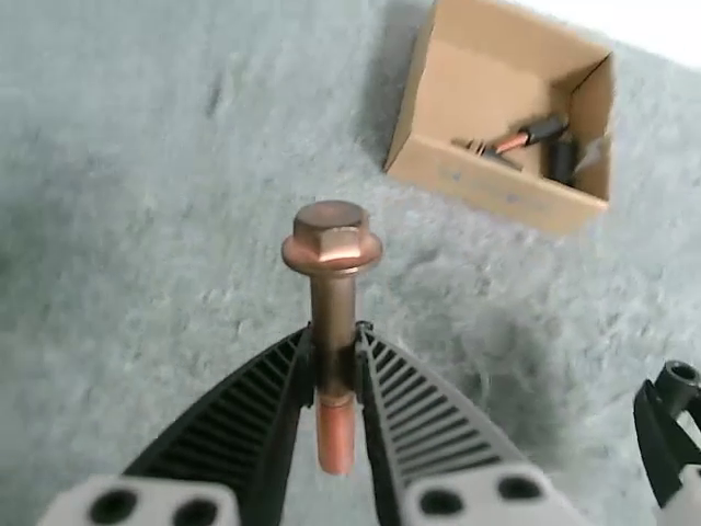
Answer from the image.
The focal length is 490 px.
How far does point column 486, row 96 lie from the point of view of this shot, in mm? 419 millimeters
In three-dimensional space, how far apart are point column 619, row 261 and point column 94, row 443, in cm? 37.5 centimeters
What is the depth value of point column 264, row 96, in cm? 37.3 centimeters
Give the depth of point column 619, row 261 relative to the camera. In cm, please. 38.2 centimeters
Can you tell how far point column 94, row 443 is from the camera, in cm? 26.2 centimeters
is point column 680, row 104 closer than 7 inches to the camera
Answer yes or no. no
